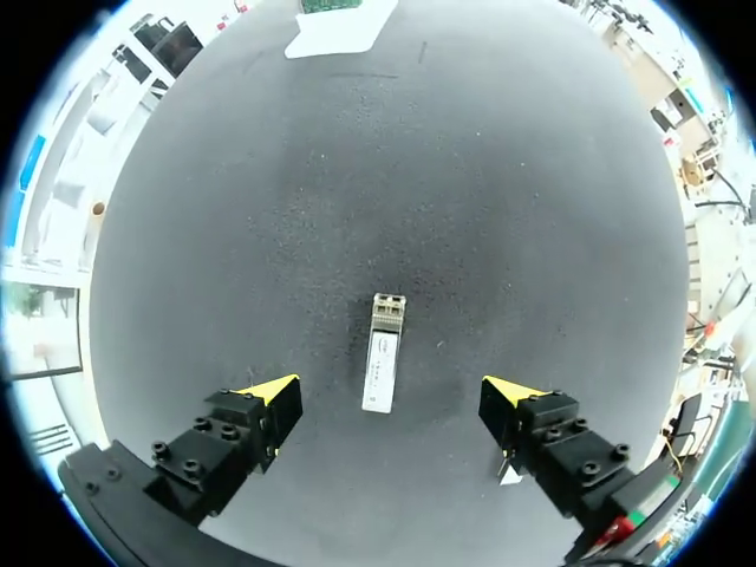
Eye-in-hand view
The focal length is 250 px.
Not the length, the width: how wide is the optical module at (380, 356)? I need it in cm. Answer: 1.4
